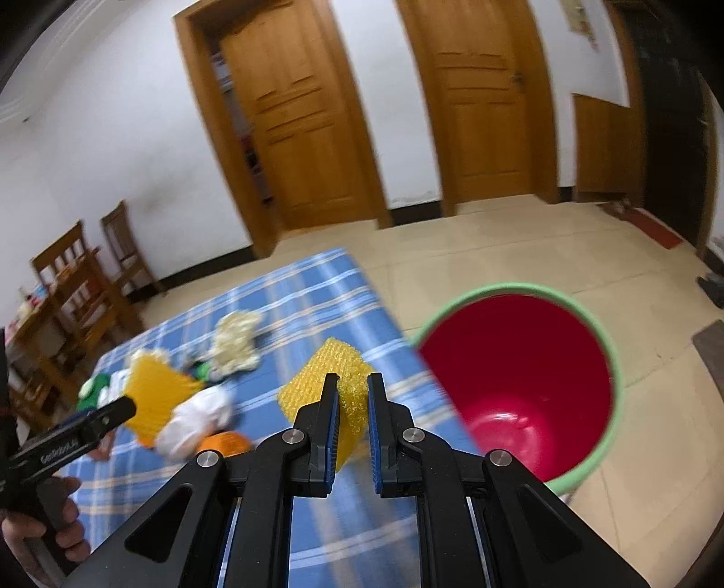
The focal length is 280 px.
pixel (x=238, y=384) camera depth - 26.3 centimetres.
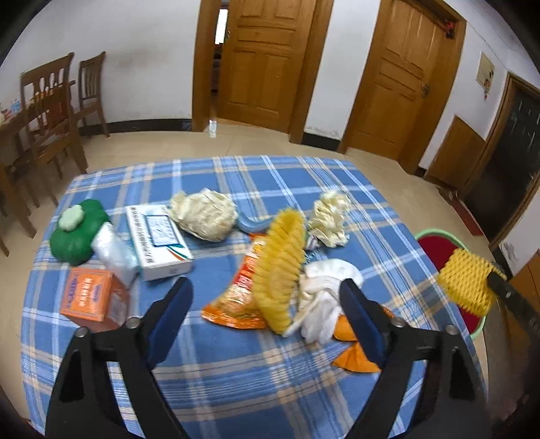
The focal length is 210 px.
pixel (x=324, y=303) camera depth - 14.5 centimetres.
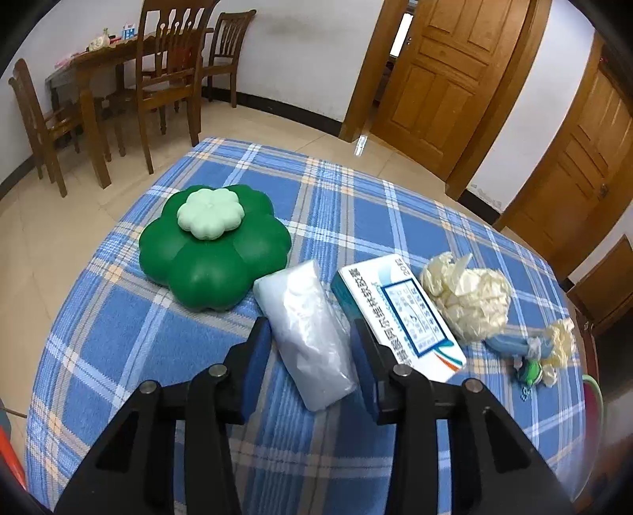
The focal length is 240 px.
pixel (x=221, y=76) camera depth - 155.5 centimetres.
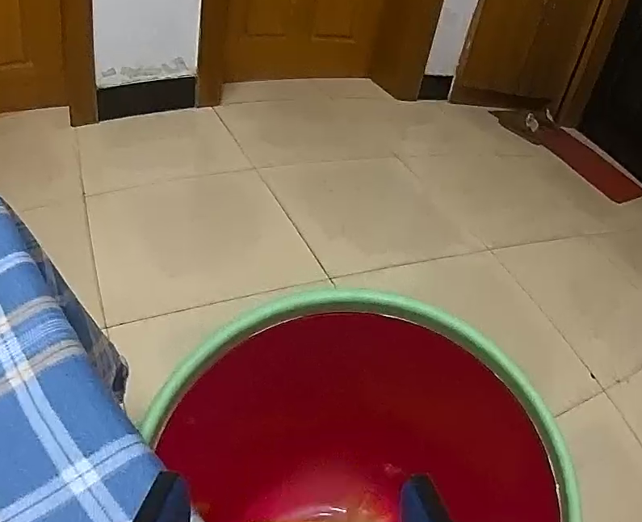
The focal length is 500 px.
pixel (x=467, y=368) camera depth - 29.4 centimetres.
